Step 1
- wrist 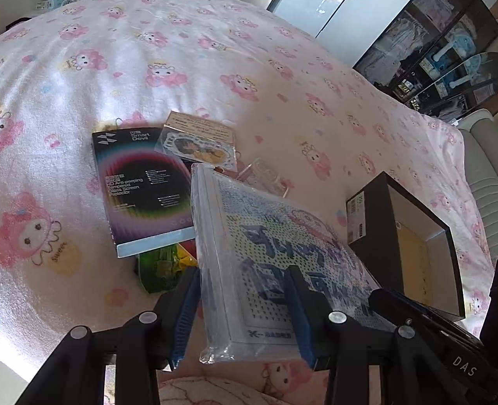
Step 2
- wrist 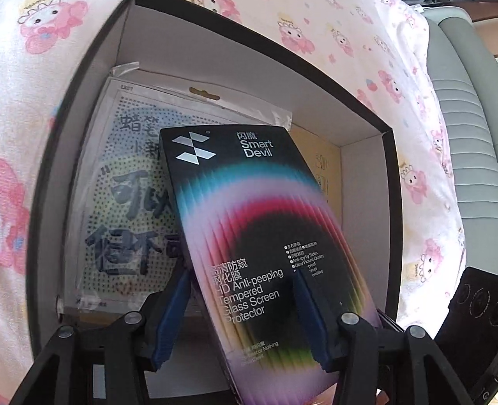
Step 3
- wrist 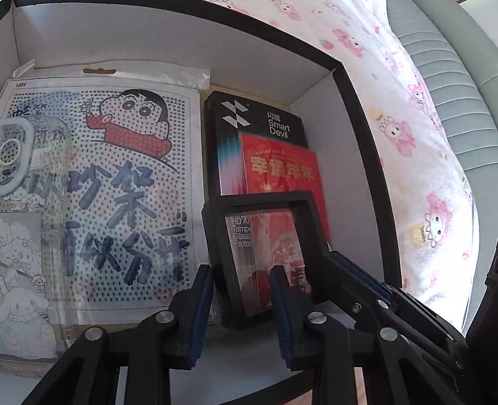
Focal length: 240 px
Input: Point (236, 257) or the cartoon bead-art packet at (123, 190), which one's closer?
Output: the cartoon bead-art packet at (123, 190)
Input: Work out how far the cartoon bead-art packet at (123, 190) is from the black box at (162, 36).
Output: approx. 12.2cm
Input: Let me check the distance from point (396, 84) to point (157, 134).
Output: approx. 48.7cm
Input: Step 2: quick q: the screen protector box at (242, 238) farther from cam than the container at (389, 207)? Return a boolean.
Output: false
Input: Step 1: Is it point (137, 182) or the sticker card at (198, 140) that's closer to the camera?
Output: point (137, 182)
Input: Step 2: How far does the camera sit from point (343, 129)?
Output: approx. 28.8cm
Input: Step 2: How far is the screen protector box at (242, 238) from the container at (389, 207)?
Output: approx. 22.3cm
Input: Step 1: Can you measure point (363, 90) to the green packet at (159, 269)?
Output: approx. 103.1cm
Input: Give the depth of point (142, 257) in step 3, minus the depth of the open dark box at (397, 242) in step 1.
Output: -16.9cm
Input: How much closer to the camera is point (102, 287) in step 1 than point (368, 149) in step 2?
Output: 11.5cm
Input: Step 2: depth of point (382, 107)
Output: approx. 43.9cm
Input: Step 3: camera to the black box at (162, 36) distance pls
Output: approx. 14.2cm
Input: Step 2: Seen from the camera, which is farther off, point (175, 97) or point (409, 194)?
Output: point (409, 194)
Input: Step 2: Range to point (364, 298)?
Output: approx. 14.1cm
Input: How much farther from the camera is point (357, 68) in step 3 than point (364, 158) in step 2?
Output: 7.3cm
